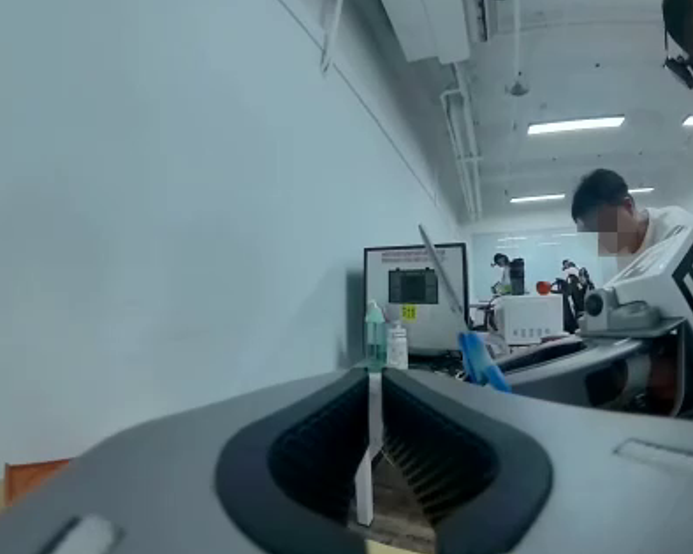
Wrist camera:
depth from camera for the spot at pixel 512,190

4262 millimeters.

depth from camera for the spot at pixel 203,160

579 millimeters.

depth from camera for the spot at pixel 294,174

880 millimeters.

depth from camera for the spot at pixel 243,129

672 millimeters.

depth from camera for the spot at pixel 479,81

2367 millimeters.

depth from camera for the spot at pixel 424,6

1121 millimeters.

